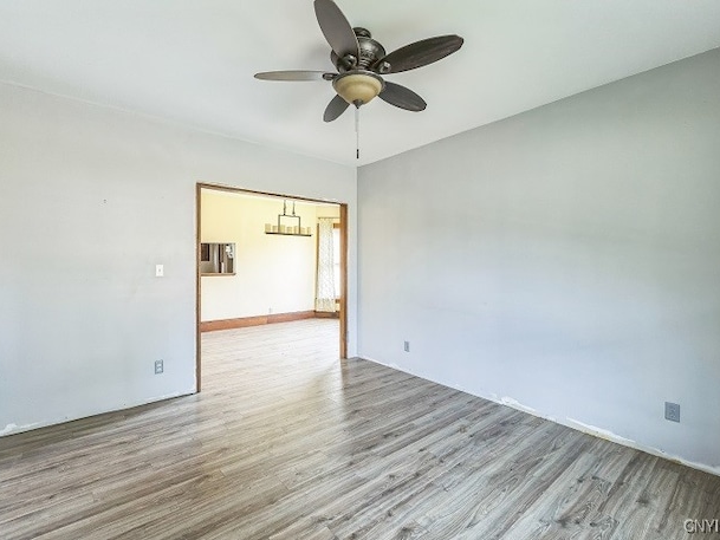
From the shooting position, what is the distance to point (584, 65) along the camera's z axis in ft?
7.18

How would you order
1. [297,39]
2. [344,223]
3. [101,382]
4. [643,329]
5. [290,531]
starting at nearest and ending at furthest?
[290,531]
[297,39]
[643,329]
[101,382]
[344,223]

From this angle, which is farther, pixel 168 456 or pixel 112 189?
pixel 112 189

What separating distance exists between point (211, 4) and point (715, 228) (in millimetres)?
3113

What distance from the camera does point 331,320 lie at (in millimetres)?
7051

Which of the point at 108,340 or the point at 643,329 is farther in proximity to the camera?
the point at 108,340

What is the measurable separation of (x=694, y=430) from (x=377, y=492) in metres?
2.03

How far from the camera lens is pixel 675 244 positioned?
7.12 ft

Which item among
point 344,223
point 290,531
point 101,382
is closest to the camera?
point 290,531

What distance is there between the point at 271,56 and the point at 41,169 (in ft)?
6.56

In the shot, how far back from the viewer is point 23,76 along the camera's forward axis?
2259 mm

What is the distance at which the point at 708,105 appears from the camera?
2.06 metres

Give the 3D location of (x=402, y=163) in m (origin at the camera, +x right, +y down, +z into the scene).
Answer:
(0.49, -1.25, 3.88)

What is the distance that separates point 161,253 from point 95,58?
1537 mm

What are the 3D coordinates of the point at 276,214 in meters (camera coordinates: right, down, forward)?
(-1.77, -1.16, 6.85)

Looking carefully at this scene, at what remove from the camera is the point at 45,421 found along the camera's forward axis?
2503 mm

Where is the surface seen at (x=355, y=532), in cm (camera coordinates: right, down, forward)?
(-3, 125, 157)

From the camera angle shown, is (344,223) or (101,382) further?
(344,223)

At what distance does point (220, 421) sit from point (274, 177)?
2.50 metres

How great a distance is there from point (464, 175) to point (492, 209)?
475 millimetres

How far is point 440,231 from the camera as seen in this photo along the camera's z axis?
3.52 metres

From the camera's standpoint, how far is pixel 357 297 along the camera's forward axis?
14.7 ft

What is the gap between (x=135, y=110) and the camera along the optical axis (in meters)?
2.79
